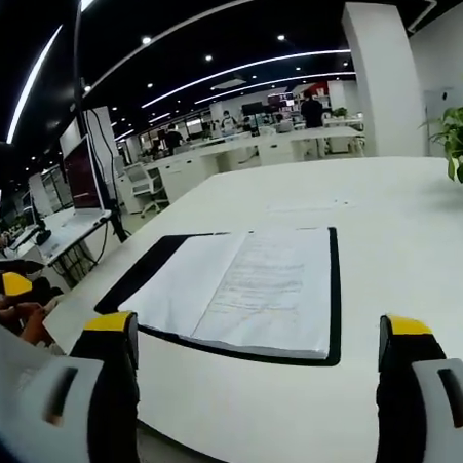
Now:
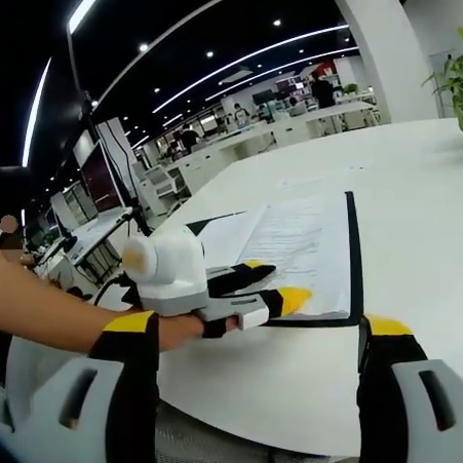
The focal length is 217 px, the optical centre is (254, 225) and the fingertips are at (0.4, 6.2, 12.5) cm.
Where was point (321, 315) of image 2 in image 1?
[300, 353]
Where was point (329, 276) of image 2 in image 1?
[310, 315]
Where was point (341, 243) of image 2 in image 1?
[322, 282]
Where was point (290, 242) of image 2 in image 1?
[271, 275]
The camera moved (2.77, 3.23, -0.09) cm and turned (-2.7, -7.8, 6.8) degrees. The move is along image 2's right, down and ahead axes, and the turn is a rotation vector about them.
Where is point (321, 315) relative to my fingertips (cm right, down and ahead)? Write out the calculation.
Match in image 1: (300, 353)
Lens distortion: too large to triangulate
Depth by eye ≈ 21.7 cm
Right of the camera ≈ 7.5 cm
Down from the camera ≈ 10.0 cm
From the fingertips = (right, down, depth) − fingertips = (7.5, 10.0, 21.7) − (0.4, 6.2, 12.5) = (7.1, 3.8, 9.2) cm
Between the fingers? no
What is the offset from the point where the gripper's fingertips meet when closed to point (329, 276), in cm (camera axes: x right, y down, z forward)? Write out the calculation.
Match in image 1: (310, 315)
Lens distortion: significant, but it mostly cancels in the depth
Corrected for the turn = (310, 315) rotated by (2.7, 7.8, -6.8) degrees = (352, 298)
Shift in x = 352 − 329 = 23 px
Pixels from centre = 352 − 254 = 98 px
Depth = (focal length × move right − pixels from centre × move ahead) ÷ shift = (217 × 2.77 − 98 × (-0.09)) ÷ 23 = (601.09 − (-8.82)) ÷ 23 = 609.91 ÷ 23 = 26.5 cm
Right of the camera ≈ 9.8 cm
Down from the camera ≈ 6.7 cm
From the fingertips = (right, down, depth) − fingertips = (9.8, 6.7, 26.5) − (0.4, 6.2, 12.5) = (9.4, 0.5, 14.0) cm
Between the fingers? no
